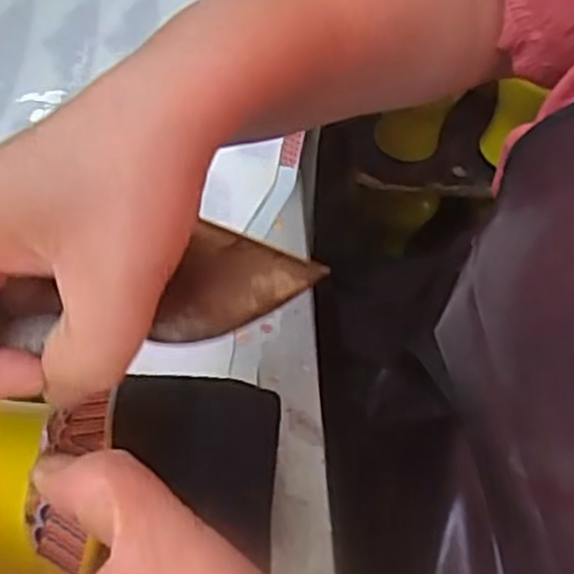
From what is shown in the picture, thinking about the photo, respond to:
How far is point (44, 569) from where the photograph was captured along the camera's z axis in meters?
0.25

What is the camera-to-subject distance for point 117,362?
0.22m

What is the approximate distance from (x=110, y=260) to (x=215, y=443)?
0.11m

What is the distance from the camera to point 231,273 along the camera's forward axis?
0.25m

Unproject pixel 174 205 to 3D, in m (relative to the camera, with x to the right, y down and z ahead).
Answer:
(-0.033, -0.024, 0.221)

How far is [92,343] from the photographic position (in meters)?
0.22

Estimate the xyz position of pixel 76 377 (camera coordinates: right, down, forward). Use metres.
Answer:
(-0.060, 0.025, 0.221)

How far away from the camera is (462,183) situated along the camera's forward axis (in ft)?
2.77

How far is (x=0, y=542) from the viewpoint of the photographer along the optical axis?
246 millimetres

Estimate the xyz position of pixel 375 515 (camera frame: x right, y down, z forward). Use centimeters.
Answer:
(4.2, 10.9, 40.2)

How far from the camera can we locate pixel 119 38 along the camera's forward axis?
51.3cm

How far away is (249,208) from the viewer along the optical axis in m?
0.43

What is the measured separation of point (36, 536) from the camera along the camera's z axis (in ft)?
0.82
